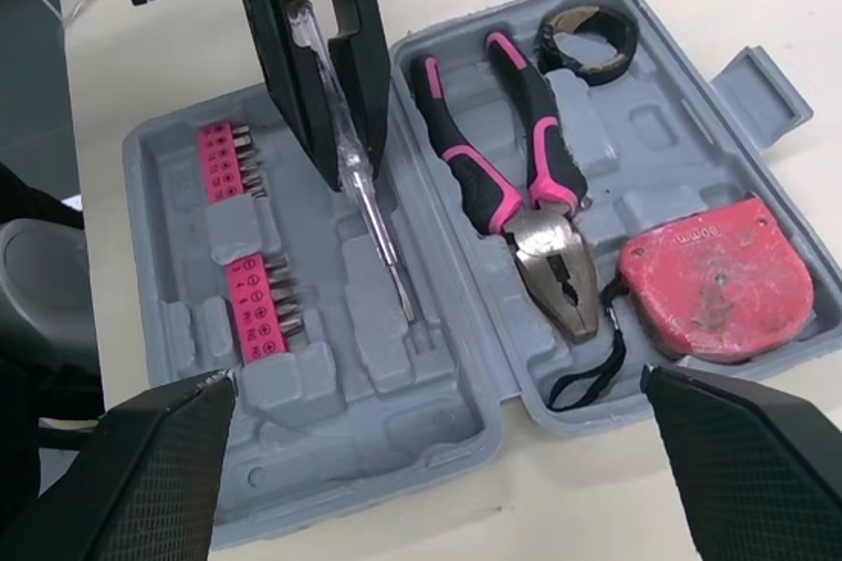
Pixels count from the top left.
1. If the black tape roll were shoved sideways into the scuffed red tape measure, which side of the black tape roll would take the hit, right or left, as the camera sees it?
right
2. Suppose each object is pasted where the other one was. Is the scuffed red tape measure now to the right or left of the black tape roll?
left
3. Counting pixel rows from the top of the image, which of the scuffed red tape measure or the black tape roll has the higher row index?
the scuffed red tape measure
